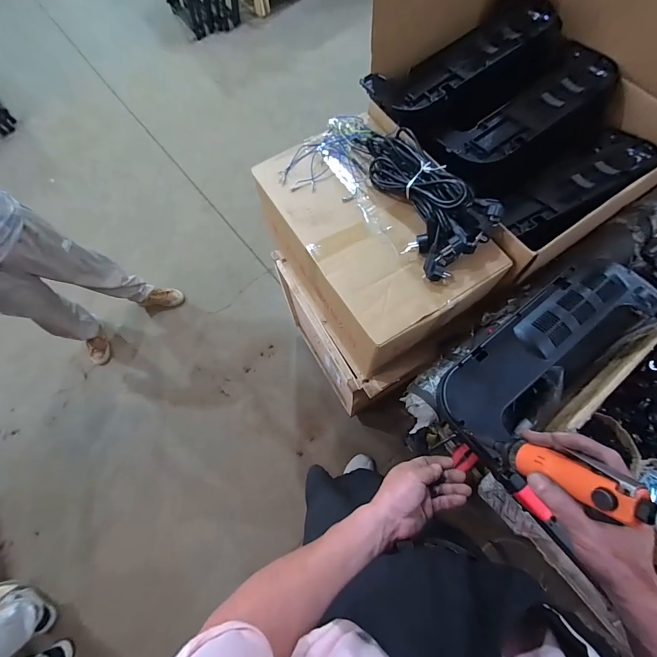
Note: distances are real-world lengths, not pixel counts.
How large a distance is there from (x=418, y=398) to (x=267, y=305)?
1.188 metres

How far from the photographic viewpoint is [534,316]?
0.641 m

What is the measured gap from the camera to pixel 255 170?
0.794 m

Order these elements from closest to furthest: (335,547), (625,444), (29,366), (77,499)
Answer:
(335,547) → (625,444) → (77,499) → (29,366)

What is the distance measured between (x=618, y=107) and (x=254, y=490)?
1.858 meters

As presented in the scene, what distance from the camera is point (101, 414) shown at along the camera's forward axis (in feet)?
5.123

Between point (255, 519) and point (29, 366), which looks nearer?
point (255, 519)

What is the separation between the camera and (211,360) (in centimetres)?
163.5

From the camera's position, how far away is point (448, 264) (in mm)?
667

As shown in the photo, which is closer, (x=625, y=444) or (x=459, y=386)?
(x=459, y=386)

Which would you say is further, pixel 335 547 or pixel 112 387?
pixel 112 387

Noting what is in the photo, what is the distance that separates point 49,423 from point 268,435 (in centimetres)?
105.7

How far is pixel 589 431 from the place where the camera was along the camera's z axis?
751mm

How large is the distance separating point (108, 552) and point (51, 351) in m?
1.030

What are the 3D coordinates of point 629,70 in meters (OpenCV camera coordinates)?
(0.749, -0.640, 0.835)

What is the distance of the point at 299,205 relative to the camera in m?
0.758

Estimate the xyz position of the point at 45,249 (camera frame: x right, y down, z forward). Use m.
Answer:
(-0.979, -0.271, 1.118)

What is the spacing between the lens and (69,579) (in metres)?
1.301

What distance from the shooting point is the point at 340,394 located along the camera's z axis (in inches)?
55.83

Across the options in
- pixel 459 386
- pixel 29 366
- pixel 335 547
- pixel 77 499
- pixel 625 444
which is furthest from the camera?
pixel 29 366

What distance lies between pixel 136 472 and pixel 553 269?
1771 millimetres

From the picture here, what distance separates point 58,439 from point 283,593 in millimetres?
1693

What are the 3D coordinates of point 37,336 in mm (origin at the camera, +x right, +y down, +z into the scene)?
(-1553, 46, 1710)
